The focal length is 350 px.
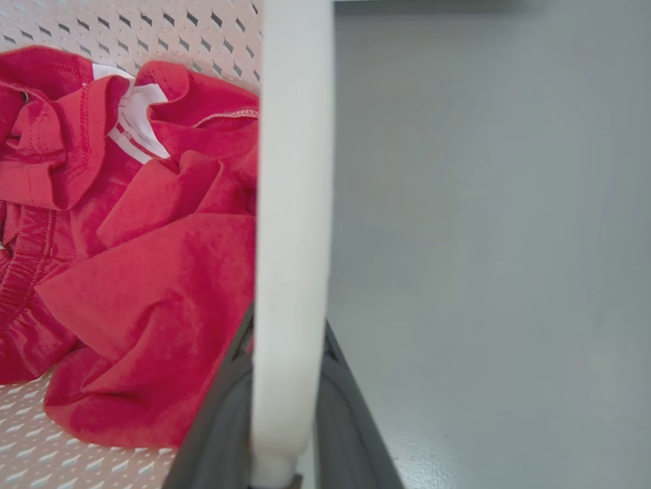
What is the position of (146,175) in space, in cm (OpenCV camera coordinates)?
(-7.2, -2.8, 13.8)

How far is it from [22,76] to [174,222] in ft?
0.384

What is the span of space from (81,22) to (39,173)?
0.233ft

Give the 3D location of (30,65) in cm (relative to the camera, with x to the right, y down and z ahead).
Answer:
(-14.1, -8.7, 15.8)

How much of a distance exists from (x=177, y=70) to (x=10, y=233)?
0.391 feet

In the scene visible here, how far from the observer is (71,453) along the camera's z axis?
0.142 m

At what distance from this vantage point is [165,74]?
0.530 ft

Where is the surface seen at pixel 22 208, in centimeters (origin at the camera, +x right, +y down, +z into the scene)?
(-15.2, -1.9, 16.1)

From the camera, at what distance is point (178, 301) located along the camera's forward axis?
0.427 feet

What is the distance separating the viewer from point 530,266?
0.185 m

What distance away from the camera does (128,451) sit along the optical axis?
0.150m

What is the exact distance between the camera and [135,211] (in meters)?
0.136

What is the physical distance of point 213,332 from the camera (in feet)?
0.451

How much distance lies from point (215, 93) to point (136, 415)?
15.2 cm

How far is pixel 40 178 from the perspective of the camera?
16.0cm

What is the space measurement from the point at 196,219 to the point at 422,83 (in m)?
0.138

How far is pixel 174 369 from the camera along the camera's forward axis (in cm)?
13.7

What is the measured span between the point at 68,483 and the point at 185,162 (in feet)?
0.481
